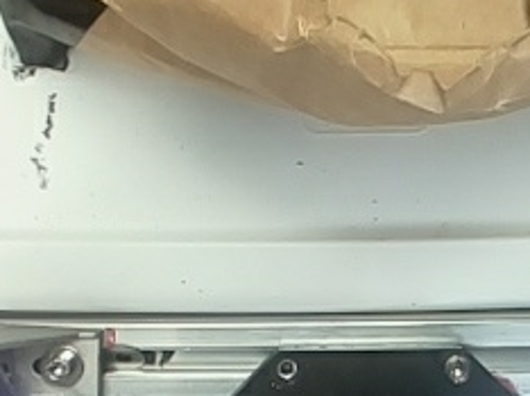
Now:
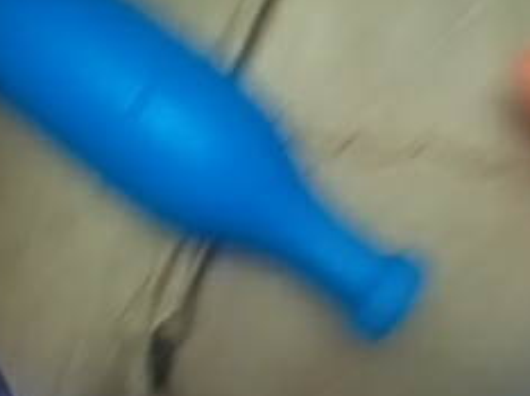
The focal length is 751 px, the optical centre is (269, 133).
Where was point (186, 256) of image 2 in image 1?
out of view
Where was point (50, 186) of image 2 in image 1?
out of view
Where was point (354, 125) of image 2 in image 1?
out of view
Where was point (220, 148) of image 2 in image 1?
out of view
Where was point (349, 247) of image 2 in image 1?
out of view
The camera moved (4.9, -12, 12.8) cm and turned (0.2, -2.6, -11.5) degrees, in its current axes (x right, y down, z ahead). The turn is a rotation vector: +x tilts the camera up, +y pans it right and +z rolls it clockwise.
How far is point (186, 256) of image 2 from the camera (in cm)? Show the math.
In image 1: out of view, so can't triangulate
Estimated depth ≈ 16.4 cm
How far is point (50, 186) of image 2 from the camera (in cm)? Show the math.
In image 1: out of view, so can't triangulate
Estimated depth ≈ 16.8 cm
